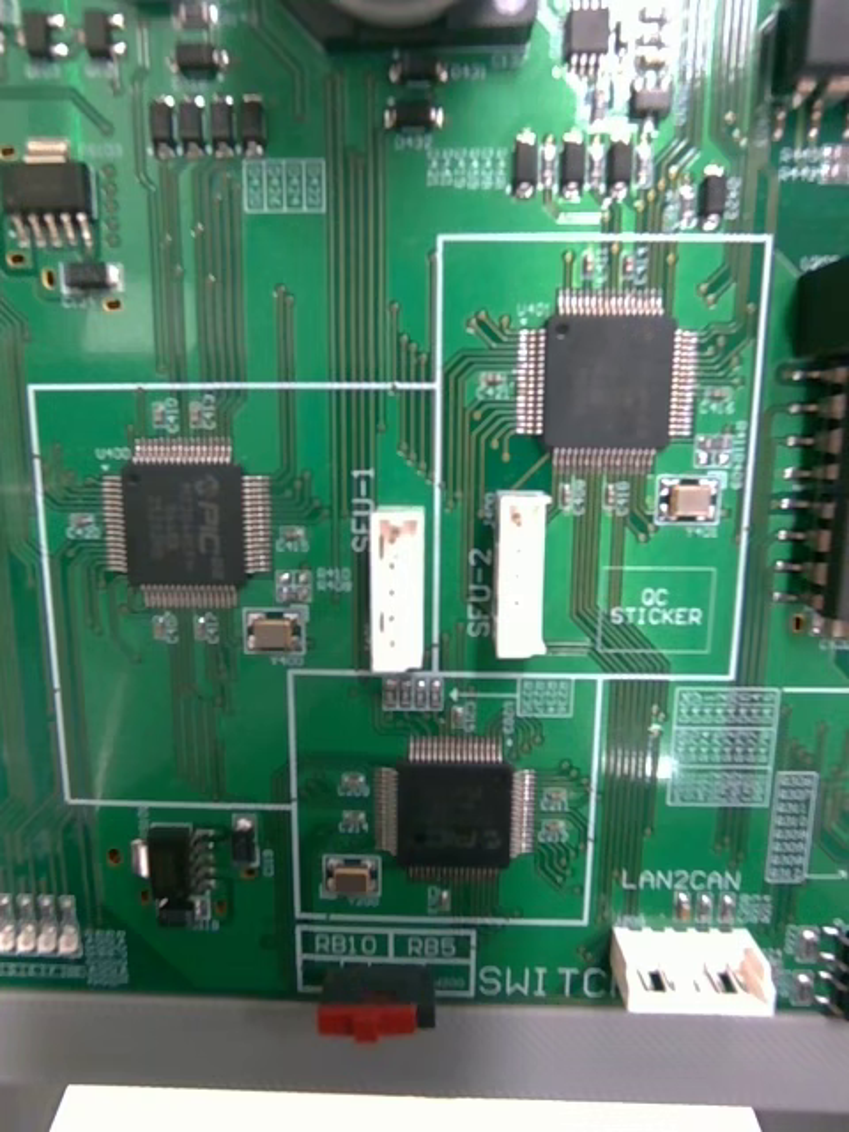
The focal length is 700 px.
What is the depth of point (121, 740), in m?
0.060
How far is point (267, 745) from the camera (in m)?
0.060
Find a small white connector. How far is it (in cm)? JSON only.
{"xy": [717, 973], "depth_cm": 6.0}
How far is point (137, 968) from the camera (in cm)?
6.4
